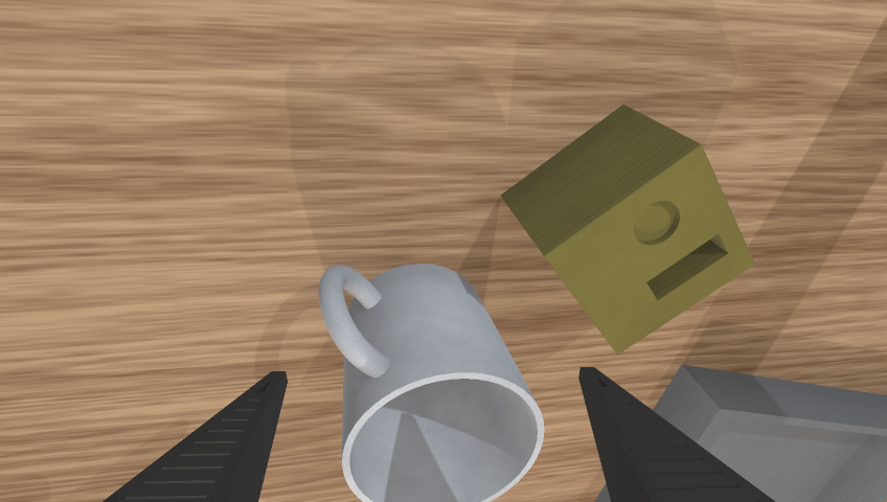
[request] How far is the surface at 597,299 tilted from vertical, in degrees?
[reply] 90°
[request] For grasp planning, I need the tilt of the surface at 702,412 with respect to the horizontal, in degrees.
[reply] 90°
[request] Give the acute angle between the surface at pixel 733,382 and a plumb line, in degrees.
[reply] 0°
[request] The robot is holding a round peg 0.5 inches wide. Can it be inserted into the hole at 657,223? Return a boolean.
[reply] True
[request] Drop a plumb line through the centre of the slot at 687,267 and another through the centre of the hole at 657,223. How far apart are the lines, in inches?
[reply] 1.2 inches
